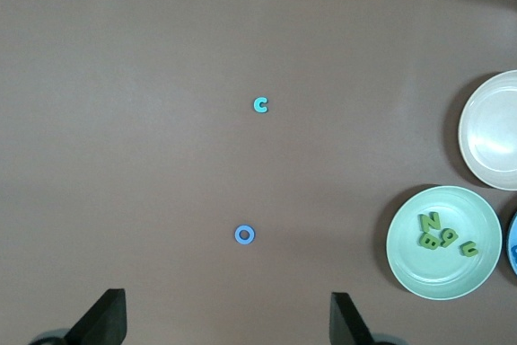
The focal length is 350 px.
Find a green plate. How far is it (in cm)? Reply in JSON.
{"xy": [438, 267], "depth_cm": 60.6}
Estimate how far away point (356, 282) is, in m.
0.612
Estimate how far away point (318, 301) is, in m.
0.613
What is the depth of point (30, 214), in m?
0.589
